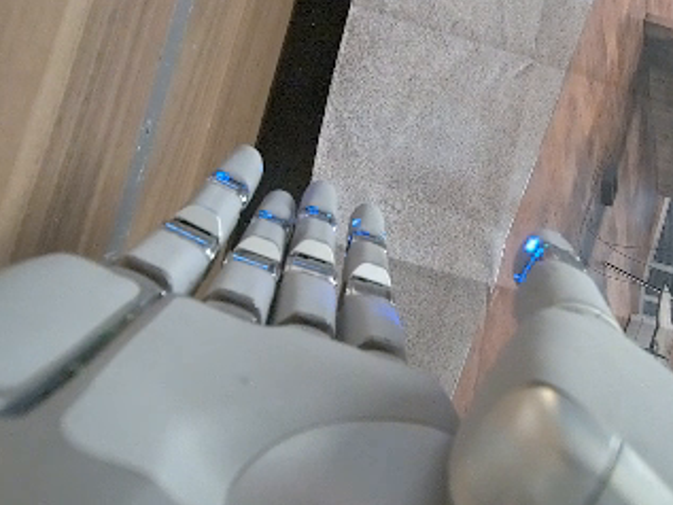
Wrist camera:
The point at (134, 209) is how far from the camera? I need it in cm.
25.9 centimetres.
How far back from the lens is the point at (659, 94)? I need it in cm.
45.1 centimetres.
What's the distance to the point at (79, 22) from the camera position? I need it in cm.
17.3 centimetres.
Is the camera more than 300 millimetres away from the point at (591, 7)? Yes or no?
Yes.
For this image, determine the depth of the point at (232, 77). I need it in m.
0.357 metres.
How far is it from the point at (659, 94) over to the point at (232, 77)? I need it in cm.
43.2 centimetres.
